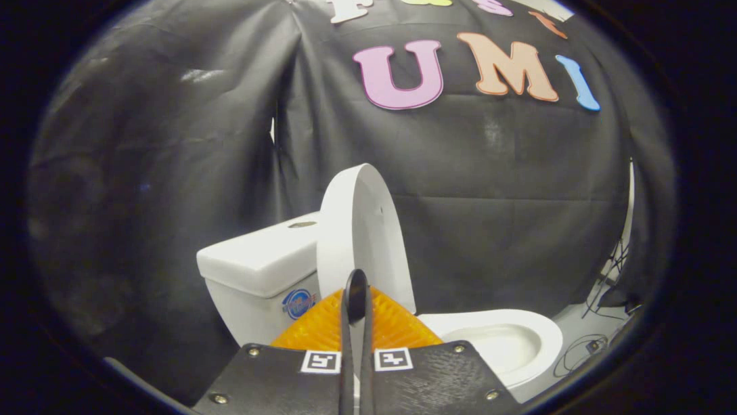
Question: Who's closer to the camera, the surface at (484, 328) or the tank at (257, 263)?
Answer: tank at (257, 263)

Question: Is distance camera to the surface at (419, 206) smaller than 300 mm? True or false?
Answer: False

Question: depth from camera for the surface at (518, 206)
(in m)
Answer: 0.579

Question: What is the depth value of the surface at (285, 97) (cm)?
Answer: 63.0

